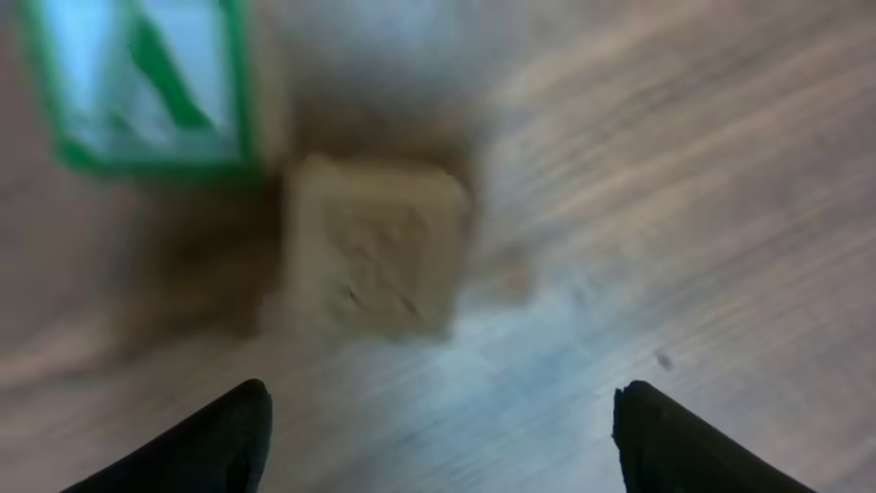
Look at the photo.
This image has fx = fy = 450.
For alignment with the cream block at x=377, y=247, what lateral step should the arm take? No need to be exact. Left by 1 cm.
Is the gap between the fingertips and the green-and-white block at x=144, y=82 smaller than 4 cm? Nope.
